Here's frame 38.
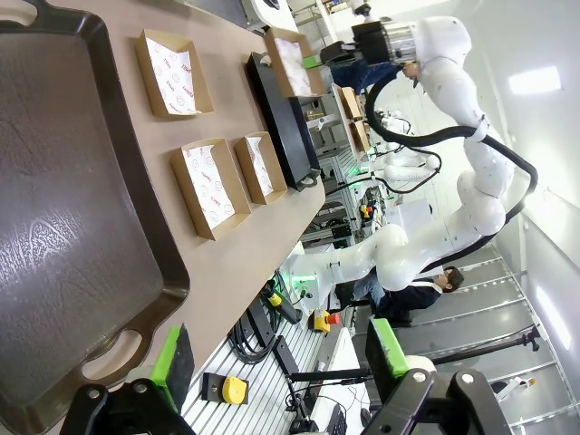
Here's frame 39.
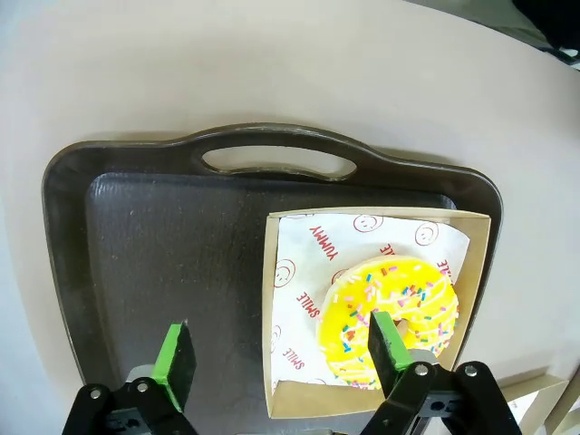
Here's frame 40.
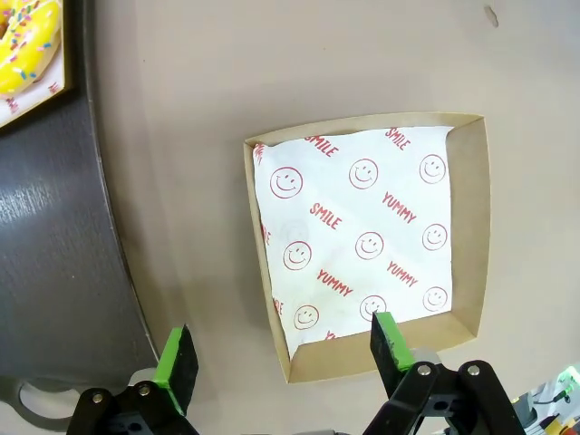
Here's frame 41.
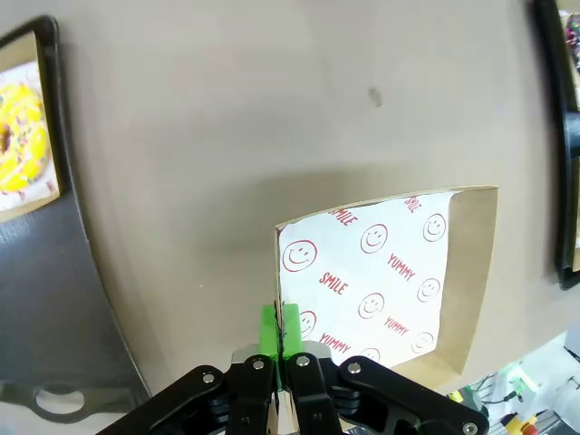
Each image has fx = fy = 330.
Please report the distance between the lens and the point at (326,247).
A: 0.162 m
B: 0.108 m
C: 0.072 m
A: 0.162 m
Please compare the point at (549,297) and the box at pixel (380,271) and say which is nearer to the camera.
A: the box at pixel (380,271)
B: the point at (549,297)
A: the box at pixel (380,271)
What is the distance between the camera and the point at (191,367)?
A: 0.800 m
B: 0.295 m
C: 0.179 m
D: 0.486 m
B: 0.295 m
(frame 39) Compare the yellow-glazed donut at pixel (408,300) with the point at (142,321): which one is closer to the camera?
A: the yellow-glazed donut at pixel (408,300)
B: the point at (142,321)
A: the yellow-glazed donut at pixel (408,300)
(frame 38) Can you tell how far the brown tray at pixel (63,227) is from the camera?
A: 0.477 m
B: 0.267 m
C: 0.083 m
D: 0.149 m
B: 0.267 m
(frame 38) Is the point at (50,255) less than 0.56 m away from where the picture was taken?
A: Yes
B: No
A: Yes
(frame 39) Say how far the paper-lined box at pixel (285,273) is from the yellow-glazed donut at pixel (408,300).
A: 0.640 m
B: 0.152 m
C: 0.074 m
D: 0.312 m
C: 0.074 m
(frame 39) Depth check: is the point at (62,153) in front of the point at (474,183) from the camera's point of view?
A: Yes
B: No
A: Yes
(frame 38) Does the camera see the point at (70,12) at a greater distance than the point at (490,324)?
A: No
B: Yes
A: No
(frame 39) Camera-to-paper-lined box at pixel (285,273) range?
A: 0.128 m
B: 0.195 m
B: 0.195 m
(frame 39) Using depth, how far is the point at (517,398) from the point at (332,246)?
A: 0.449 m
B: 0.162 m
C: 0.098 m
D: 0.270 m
D: 0.270 m
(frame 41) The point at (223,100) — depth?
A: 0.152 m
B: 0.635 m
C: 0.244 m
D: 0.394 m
C: 0.244 m
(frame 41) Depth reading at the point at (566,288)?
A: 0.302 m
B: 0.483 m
A: 0.302 m
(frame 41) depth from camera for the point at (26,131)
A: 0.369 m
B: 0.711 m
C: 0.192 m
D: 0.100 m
C: 0.192 m
